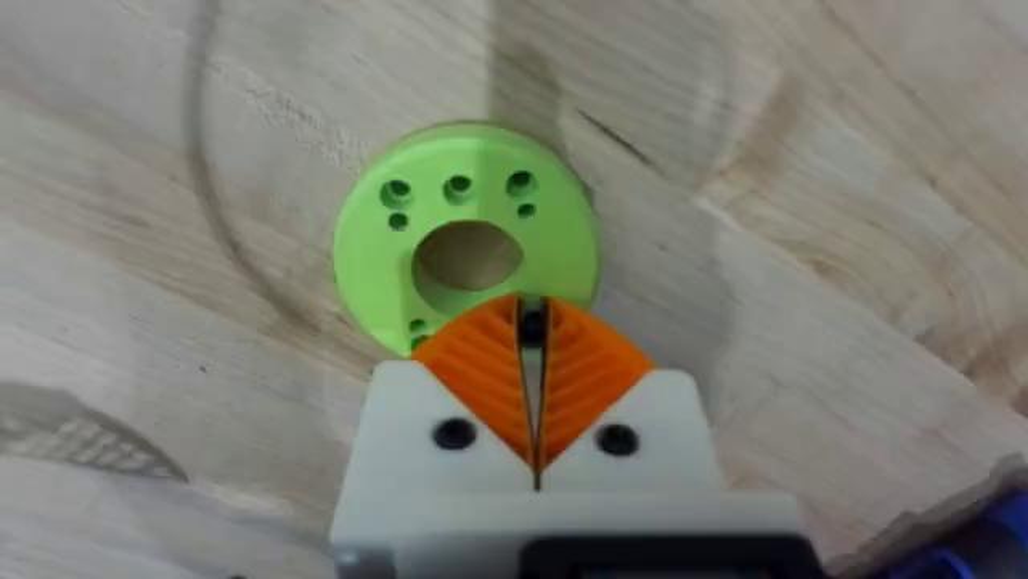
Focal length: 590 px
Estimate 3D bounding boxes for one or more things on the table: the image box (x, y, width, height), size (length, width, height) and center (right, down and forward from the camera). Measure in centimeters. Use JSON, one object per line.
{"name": "green plastic ring", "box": [334, 124, 265, 231], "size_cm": [8.5, 6.5, 2.6], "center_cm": [-1.9, -2.1, 19.3]}

